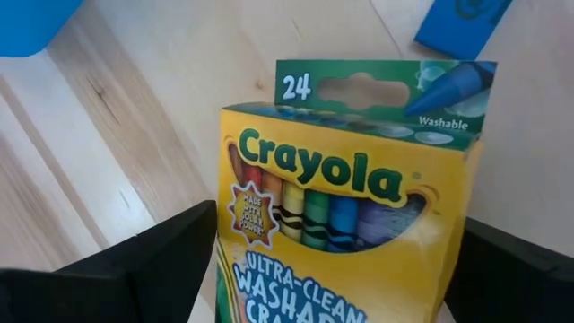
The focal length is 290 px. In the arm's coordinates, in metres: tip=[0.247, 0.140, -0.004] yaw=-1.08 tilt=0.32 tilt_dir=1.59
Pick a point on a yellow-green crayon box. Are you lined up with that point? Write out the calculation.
Yellow-green crayon box: pixel (350, 158)
Spot straight below the gripper: (316, 212)
Offset right in the picture ≈ 0.013 m
Offset up in the picture ≈ 0.027 m
Picture right, in the arm's axes = (cos(yaw), sin(yaw)) = (cos(-1.08), sin(-1.08)) = (0.471, -0.882)
Picture up, in the arm's axes = (-sin(yaw), cos(yaw)) = (0.882, 0.471)
Move = offset right × picture right + offset up × picture up = 0.013 × (0.471, -0.882) + 0.027 × (0.882, 0.471) = (0.030, 0.001) m
Goal = tip + move = (0.247, 0.140) + (0.030, 0.001) = (0.277, 0.141) m
Distance to move = √(0.030² + 0.001²) = 0.030 m
Lined up (within 0.02 m)? 0.030 ≥ 0.02, so no
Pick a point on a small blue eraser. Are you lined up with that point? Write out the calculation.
Small blue eraser: pixel (461, 21)
Spot straight below the gripper: (316, 212)
Offset right in the picture ≈ 0.043 m
Offset up in the picture ≈ 0.065 m
Picture right, in the arm's axes = (cos(yaw), sin(yaw)) = (cos(-1.08), sin(-1.08)) = (0.471, -0.882)
Picture up, in the arm's axes = (-sin(yaw), cos(yaw)) = (0.882, 0.471)
Move = offset right × picture right + offset up × picture up = 0.043 × (0.471, -0.882) + 0.065 × (0.882, 0.471) = (0.078, -0.007) m
Goal = tip + move = (0.247, 0.140) + (0.078, -0.007) = (0.325, 0.133) m
Distance to move = √(0.078² + (-0.007)²) = 0.078 m
Lined up (within 0.02 m)? 0.078 ≥ 0.02, so no
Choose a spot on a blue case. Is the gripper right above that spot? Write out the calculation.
Blue case: pixel (32, 18)
Spot straight below the gripper: (316, 212)
Offset right in the picture ≈ -0.123 m
Offset up in the picture ≈ 0.076 m
Picture right, in the arm's axes = (cos(yaw), sin(yaw)) = (cos(-1.08), sin(-1.08)) = (0.471, -0.882)
Picture up, in the arm's axes = (-sin(yaw), cos(yaw)) = (0.882, 0.471)
Move = offset right × picture right + offset up × picture up = -0.123 × (0.471, -0.882) + 0.076 × (0.882, 0.471) = (0.009, 0.144) m
Goal = tip + move = (0.247, 0.140) + (0.009, 0.144) = (0.256, 0.284) m
Distance to move = √(0.009² + 0.144²) = 0.144 m
Lined up (within 0.02 m)? 0.144 ≥ 0.02, so no
